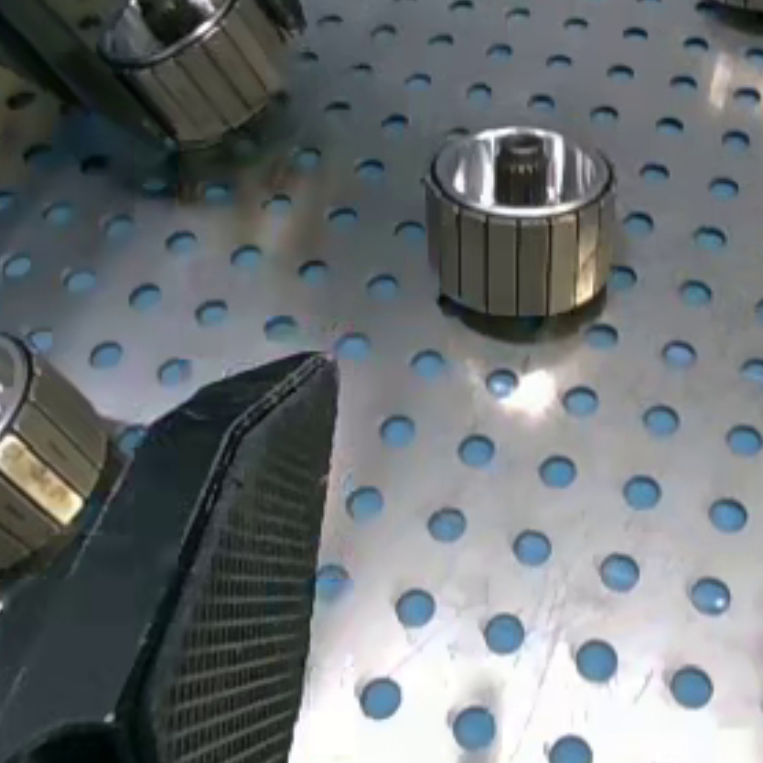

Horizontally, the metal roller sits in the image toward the right.
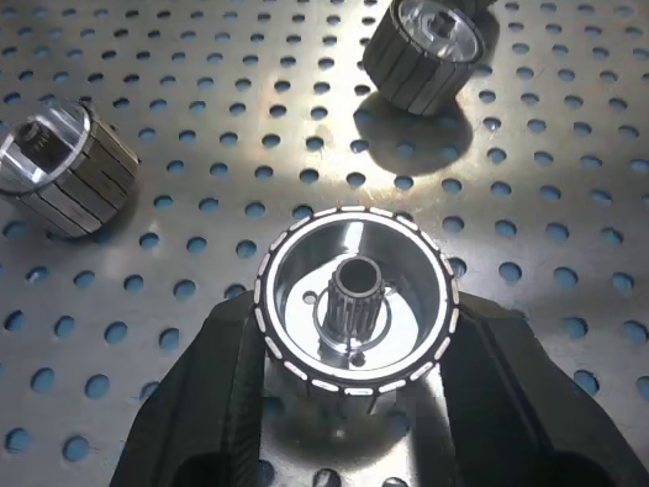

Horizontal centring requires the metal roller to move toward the right.
